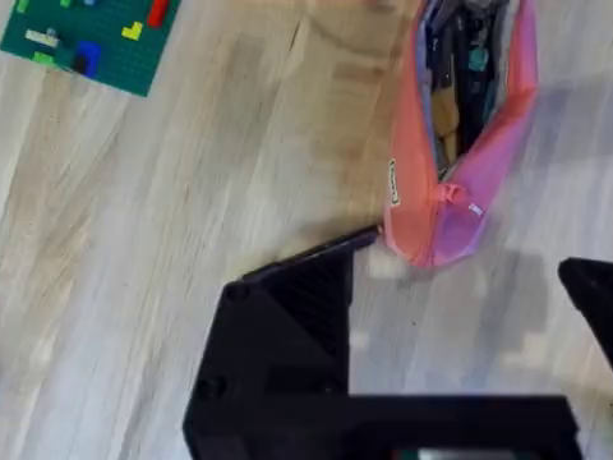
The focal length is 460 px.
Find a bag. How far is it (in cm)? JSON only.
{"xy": [446, 183], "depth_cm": 31.9}
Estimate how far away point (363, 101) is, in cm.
42.1
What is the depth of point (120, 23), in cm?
44.3
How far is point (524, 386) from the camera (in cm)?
39.1
